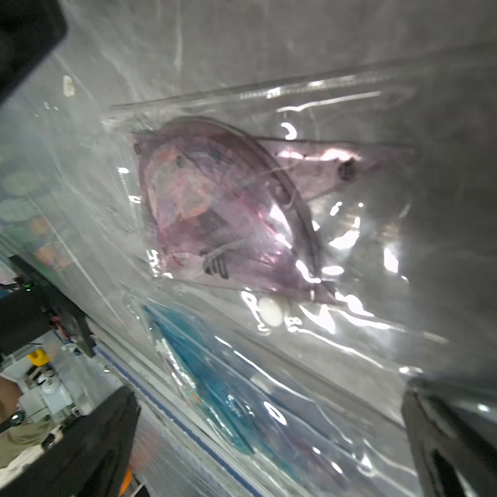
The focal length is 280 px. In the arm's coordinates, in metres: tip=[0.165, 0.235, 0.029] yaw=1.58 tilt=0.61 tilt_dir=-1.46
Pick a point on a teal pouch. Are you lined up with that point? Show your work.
Teal pouch: at (211, 378)
Spot straight below the gripper: (300, 349)
Offset right in the image ≈ -0.060 m
Offset up in the image ≈ -0.066 m
Image right, in the arm's axes = (cos(yaw), sin(yaw)) = (cos(1.58), sin(1.58)) = (-0.009, 1.000)
Image up, in the arm's axes = (-sin(yaw), cos(yaw)) = (-1.000, -0.009)
Move = offset right × image right + offset up × image up = -0.060 × (-0.009, 1.000) + (-0.066) × (-1.000, -0.009) = (0.067, -0.059) m
Goal = tip + move = (0.165, 0.235) + (0.067, -0.059) = (0.232, 0.176) m
Distance to move = √(0.067² + (-0.059)²) = 0.089 m
Lined up (within 0.02 m)? 0.089 ≥ 0.02, so no
